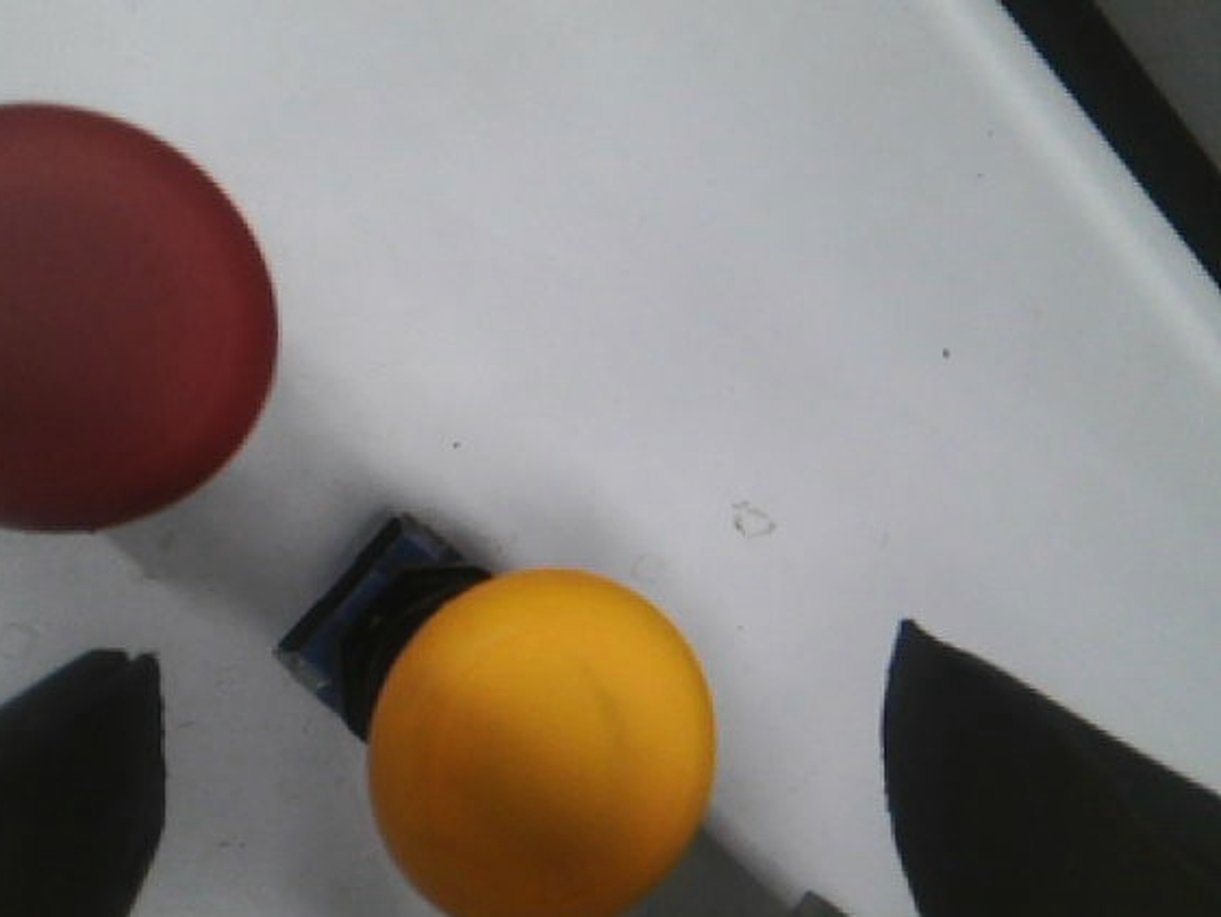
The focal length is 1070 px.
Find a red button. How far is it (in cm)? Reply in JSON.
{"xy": [55, 298], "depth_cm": 9.5}
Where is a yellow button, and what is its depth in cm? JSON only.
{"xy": [542, 726], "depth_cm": 11.0}
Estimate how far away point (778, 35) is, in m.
0.204
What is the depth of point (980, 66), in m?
0.219
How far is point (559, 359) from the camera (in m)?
0.190
